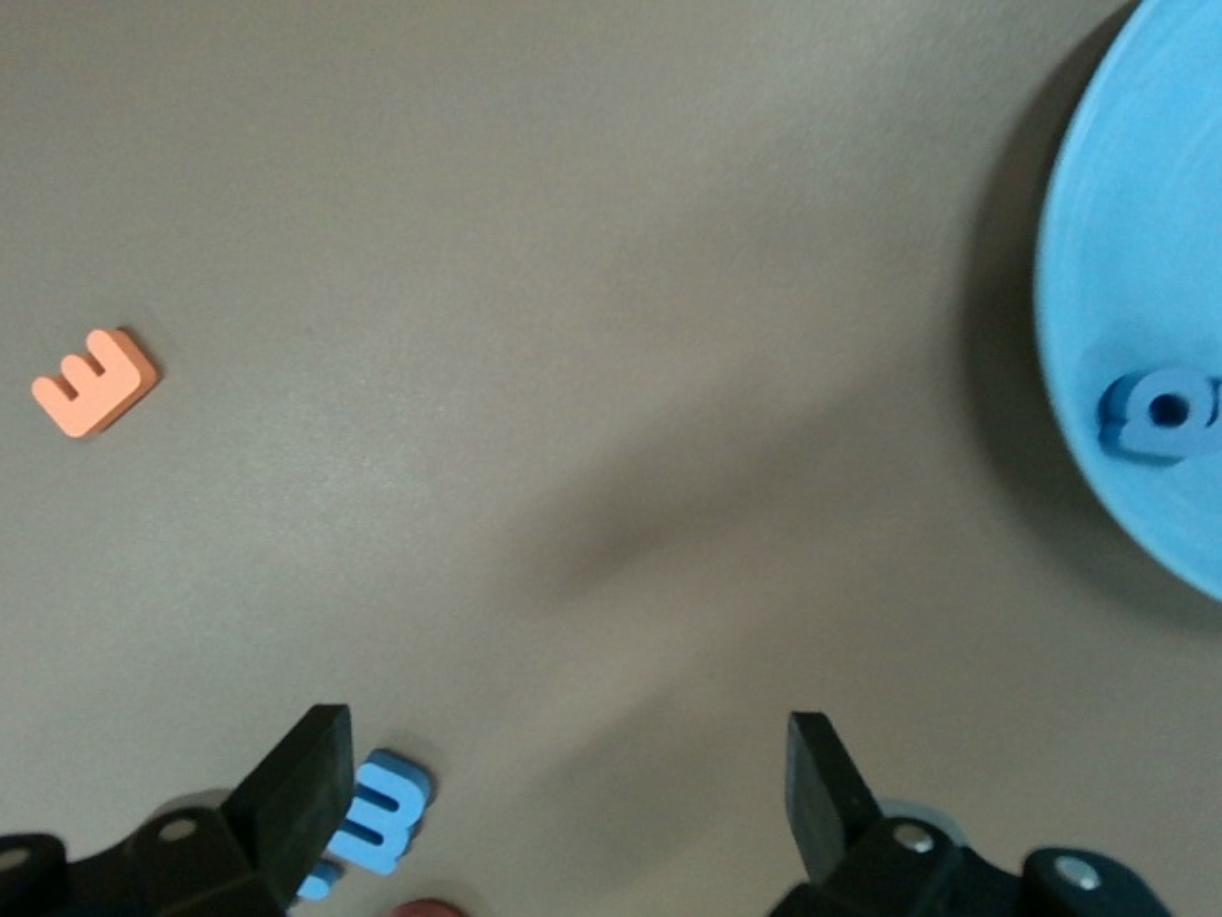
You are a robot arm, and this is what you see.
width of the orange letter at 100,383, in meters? 0.021 m
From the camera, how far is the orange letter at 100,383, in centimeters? 21.6 cm
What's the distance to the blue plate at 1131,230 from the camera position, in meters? 0.199 m
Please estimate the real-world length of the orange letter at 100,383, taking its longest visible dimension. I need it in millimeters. 33 mm
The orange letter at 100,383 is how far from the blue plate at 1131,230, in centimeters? 29.5 cm
